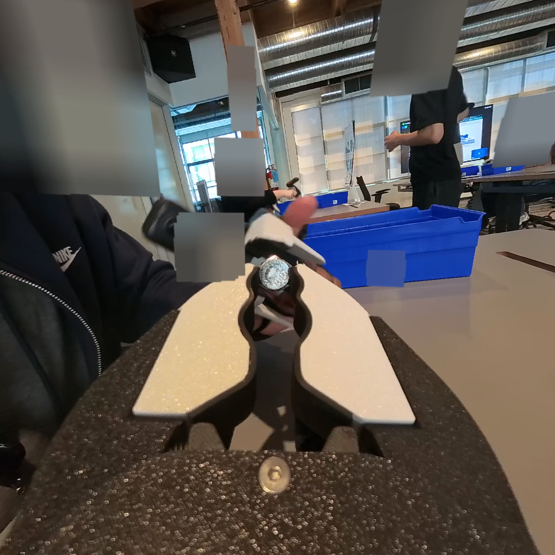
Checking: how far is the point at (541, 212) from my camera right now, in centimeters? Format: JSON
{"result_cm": 411.0}
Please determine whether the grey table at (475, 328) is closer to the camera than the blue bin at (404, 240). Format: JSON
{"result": true}
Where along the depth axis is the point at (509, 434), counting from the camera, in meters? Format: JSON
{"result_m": 0.188}
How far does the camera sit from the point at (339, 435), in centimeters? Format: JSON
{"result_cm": 6.0}
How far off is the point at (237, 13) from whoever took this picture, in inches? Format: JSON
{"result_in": 100.5}
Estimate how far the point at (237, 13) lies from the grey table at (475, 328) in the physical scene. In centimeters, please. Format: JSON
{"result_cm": 339.1}
